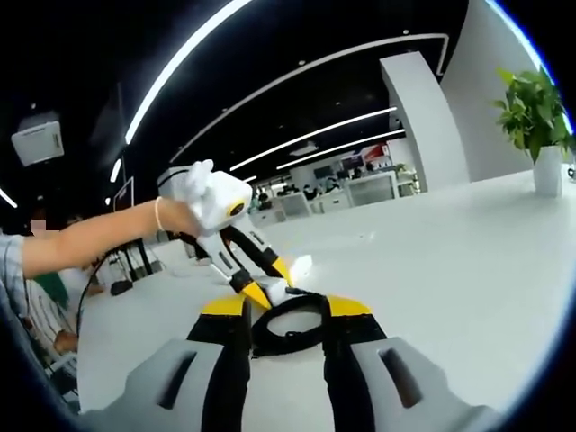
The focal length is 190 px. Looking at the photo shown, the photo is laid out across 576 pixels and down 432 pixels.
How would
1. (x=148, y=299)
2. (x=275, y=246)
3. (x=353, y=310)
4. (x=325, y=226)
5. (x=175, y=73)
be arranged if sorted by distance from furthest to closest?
(x=175, y=73), (x=325, y=226), (x=275, y=246), (x=148, y=299), (x=353, y=310)

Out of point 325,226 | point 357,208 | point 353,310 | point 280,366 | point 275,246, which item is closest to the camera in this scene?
point 353,310

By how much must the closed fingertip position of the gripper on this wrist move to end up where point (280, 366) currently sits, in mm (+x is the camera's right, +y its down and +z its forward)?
(-17, 79, 2)

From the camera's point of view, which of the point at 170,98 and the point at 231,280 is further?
the point at 170,98

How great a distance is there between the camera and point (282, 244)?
606 mm

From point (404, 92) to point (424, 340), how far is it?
2.803m

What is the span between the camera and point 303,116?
3.814 meters

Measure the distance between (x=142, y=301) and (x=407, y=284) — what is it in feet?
1.754

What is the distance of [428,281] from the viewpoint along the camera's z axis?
0.581ft

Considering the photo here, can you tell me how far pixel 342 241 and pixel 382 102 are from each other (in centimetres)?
442.3

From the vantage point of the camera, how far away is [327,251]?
0.420m

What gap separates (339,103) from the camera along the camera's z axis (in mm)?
3394

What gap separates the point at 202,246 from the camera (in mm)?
216

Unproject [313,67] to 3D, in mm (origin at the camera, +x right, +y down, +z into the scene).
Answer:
(383, -2128, 2099)

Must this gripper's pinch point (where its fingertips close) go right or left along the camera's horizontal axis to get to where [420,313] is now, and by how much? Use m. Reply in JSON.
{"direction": "right", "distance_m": 0.121}

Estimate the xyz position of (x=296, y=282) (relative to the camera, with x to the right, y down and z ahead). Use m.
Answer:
(0.016, 0.112, 0.305)

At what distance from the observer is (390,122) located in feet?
14.359

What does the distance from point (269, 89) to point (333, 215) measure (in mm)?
2712

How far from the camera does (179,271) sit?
555 millimetres

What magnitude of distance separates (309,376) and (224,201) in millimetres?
189

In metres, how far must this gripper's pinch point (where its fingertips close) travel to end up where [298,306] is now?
0.115

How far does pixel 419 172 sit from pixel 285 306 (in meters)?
2.848

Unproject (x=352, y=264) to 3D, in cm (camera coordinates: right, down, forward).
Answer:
(11.4, 8.5, 31.1)

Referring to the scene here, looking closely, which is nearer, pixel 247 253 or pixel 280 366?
pixel 280 366

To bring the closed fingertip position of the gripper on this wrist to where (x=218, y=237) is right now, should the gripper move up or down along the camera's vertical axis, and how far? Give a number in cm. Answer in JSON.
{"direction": "up", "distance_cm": 2.8}

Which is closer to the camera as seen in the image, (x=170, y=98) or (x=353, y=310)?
(x=353, y=310)

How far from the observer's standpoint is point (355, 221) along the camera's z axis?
628 millimetres
